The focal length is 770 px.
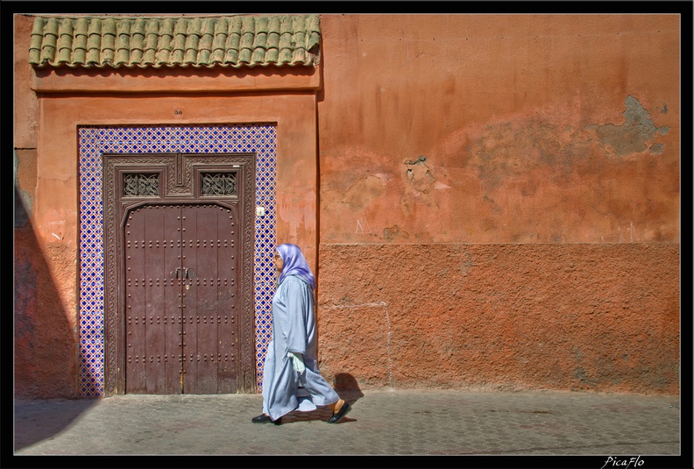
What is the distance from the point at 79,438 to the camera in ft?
19.1

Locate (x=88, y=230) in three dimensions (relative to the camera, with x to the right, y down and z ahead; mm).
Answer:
(-2478, -34, 7434)

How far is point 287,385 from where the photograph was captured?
6.20m

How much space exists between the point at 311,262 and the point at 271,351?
1.23 m

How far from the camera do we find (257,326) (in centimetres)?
739

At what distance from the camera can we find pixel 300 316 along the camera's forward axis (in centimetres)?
611

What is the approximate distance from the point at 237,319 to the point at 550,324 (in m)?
3.00

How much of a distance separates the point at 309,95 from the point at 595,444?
4.02m

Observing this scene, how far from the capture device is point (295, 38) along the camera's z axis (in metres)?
7.44

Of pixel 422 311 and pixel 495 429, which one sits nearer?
pixel 495 429

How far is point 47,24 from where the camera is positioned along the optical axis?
293 inches

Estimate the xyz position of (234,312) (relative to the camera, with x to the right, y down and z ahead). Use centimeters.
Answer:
(-108, 75, 743)

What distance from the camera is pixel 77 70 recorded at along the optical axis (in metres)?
7.41

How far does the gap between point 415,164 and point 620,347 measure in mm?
2620

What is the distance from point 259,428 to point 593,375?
329cm

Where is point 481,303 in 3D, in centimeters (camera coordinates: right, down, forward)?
(129, 66, 741)

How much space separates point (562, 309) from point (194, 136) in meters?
3.90

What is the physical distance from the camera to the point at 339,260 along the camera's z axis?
745 cm

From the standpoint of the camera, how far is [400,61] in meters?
7.54

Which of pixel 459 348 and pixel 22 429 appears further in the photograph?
pixel 459 348
